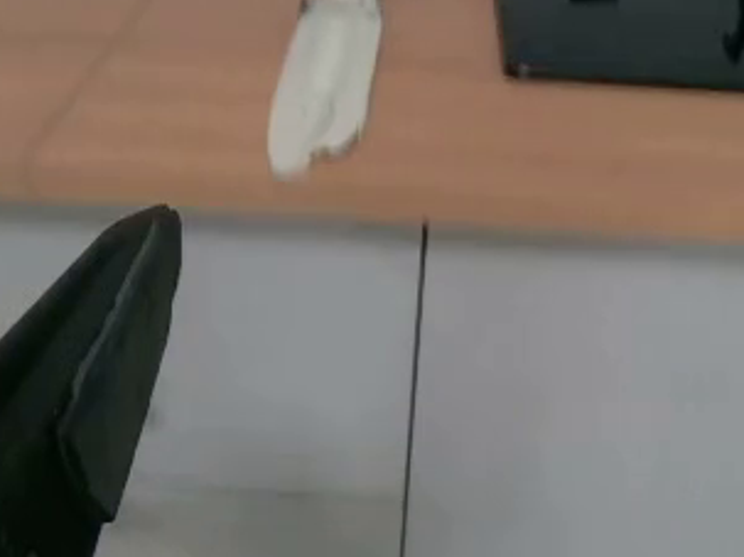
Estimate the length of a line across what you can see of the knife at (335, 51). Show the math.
Physical size ≈ 3.8 cm
Endpoints: (294, 39), (376, 63)
Size in the image = sqrt((376 - 294)^2 + (63 - 39)^2) = 85 px
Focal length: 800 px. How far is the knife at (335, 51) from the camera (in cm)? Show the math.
Distance = focal length * physical size / size in the image = 800 * 3.8 / 85 = 35.8 cm
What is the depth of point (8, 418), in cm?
8.1
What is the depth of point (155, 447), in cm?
40.4
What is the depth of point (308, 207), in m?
0.290
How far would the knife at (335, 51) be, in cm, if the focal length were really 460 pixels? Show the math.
Distance = focal length * physical size / size in the image = 460 * 3.8 / 85 = 20.6 cm
